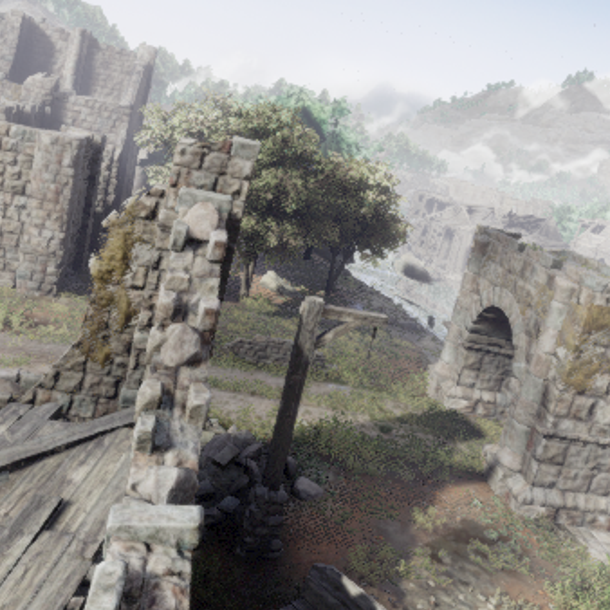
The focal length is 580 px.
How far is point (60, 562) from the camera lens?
7187 mm

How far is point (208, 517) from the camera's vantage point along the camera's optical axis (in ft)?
37.2

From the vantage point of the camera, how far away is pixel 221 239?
8415 millimetres

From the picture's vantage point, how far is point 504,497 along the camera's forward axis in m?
14.4

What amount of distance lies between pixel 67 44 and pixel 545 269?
4402 centimetres

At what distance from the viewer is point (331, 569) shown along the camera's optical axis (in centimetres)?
900

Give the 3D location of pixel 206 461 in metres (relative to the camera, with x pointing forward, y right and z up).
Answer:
(13.07, -2.05, -3.31)

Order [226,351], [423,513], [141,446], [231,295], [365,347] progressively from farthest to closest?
[231,295] → [365,347] → [226,351] → [423,513] → [141,446]

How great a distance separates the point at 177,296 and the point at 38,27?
4631cm

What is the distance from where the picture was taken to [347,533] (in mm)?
11978

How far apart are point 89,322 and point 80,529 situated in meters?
3.92

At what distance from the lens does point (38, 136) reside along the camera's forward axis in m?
20.2

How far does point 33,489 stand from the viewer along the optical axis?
26.9 feet

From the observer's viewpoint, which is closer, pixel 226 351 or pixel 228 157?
pixel 228 157

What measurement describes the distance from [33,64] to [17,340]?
36.1m

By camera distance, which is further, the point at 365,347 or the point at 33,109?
the point at 33,109

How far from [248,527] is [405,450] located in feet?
19.9

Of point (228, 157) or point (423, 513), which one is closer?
point (228, 157)

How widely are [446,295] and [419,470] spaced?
1587 inches

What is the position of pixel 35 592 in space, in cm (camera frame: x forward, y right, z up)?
(682, -286, -306)

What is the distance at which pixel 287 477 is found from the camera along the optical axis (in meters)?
13.5

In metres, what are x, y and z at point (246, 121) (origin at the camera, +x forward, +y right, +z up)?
(22.67, -2.26, 7.34)

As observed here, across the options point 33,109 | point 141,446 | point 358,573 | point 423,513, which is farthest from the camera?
point 33,109
